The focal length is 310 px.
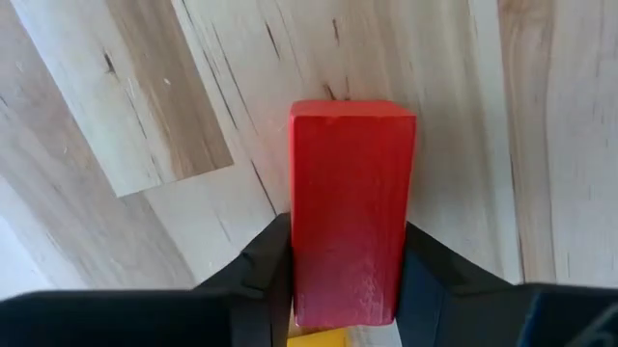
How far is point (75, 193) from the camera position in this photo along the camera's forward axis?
108 mm

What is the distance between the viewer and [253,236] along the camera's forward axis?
11.3cm

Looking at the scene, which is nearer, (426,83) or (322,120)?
(322,120)

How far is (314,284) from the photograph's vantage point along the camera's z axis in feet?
0.272

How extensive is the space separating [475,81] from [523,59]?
0.047 feet

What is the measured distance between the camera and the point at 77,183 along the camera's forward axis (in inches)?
4.19

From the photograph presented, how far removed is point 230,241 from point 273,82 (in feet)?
0.192

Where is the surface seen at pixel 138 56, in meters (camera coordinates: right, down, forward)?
(-0.051, -0.036, 0.092)

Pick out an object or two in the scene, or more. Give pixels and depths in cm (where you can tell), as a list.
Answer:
- red bar block (352, 212): 7.6 cm
- yellow block (319, 338)

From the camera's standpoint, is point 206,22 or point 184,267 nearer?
point 206,22

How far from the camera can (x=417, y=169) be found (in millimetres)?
103

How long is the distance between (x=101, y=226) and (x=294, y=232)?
80 mm

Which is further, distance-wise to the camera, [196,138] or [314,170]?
[196,138]

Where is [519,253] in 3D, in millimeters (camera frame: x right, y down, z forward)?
(77, 28, 114)

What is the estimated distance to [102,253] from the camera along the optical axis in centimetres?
11.6

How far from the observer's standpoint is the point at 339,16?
87mm

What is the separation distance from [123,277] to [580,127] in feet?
0.552

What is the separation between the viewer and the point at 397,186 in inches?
2.91
